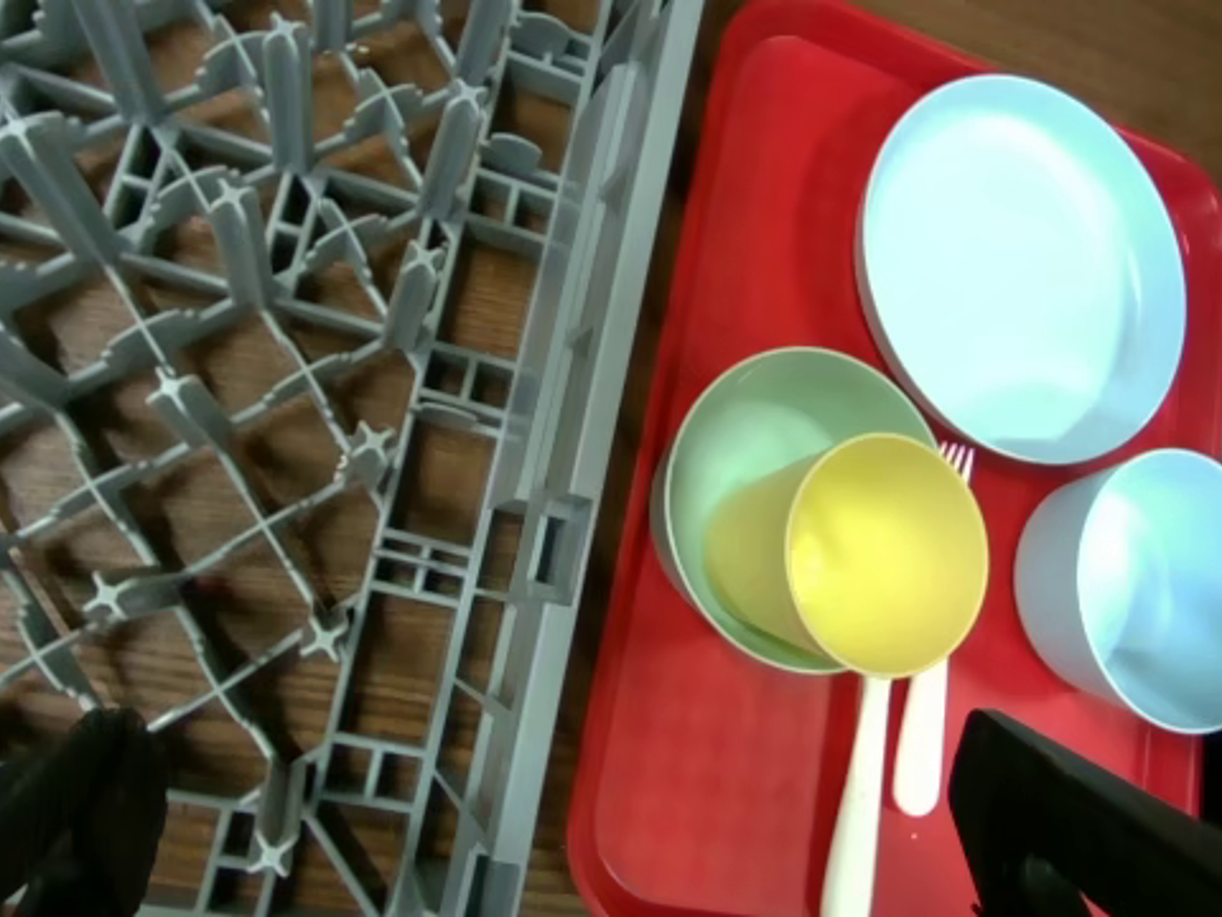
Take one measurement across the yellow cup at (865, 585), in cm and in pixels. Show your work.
Actual size ~ 7.6 cm
Endpoints: (802, 459), (909, 673)
Size in pixels = sqrt((909 - 802)**2 + (673 - 459)**2) = 239 px
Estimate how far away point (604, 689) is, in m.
0.32
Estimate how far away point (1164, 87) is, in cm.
44.7
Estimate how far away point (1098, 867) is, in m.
0.07
